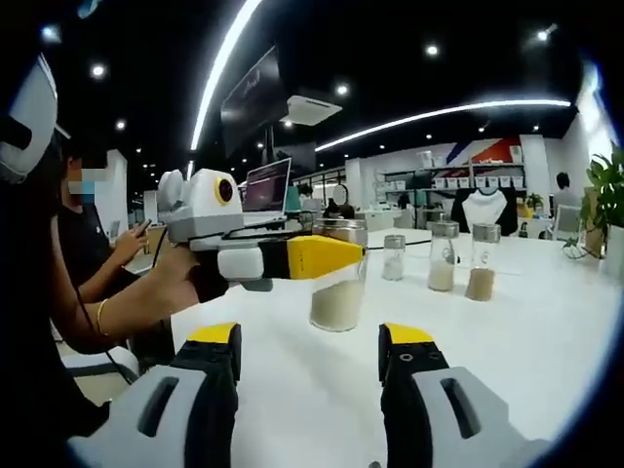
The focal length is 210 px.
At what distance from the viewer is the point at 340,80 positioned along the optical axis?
8.239ft

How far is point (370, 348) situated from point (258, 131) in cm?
85.0

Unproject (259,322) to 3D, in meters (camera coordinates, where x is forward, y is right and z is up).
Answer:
(0.275, -0.073, -0.129)

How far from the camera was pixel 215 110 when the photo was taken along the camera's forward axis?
290.6 cm

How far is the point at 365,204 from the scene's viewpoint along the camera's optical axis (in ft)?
18.393

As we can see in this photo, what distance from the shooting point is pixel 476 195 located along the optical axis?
0.912 m

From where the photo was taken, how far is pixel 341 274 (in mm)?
143

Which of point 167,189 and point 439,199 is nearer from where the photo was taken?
point 167,189

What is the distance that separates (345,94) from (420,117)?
4.982ft

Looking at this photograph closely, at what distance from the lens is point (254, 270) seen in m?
0.133

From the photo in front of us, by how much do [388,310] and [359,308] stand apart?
0.527 ft

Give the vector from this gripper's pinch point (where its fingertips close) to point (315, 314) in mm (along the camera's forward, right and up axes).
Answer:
(29, -7, -9)

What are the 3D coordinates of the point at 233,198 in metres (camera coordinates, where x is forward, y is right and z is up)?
(0.199, -0.078, 0.037)

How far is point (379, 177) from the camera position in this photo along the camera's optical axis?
5.346 meters

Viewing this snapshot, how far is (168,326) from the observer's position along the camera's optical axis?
237mm

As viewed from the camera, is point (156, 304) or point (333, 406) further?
point (156, 304)

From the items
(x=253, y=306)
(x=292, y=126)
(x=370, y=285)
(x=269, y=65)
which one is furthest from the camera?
(x=292, y=126)

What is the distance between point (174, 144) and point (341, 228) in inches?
212.23

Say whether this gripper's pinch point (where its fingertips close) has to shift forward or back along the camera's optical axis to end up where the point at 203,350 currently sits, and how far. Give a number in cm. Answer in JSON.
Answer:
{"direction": "back", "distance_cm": 5.4}

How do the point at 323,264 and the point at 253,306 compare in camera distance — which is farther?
the point at 253,306

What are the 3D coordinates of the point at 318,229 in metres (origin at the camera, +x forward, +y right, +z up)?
(0.153, 0.006, 0.003)

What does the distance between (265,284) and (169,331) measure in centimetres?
21.2

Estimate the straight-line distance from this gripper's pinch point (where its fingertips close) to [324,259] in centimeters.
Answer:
3.9

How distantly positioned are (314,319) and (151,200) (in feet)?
22.580

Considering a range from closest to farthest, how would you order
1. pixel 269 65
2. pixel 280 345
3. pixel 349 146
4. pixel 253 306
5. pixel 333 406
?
1. pixel 333 406
2. pixel 280 345
3. pixel 253 306
4. pixel 269 65
5. pixel 349 146

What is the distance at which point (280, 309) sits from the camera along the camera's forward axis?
1.034 feet

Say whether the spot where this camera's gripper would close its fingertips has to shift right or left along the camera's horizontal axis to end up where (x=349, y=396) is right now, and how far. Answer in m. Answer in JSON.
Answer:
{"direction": "right", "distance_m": 0.023}
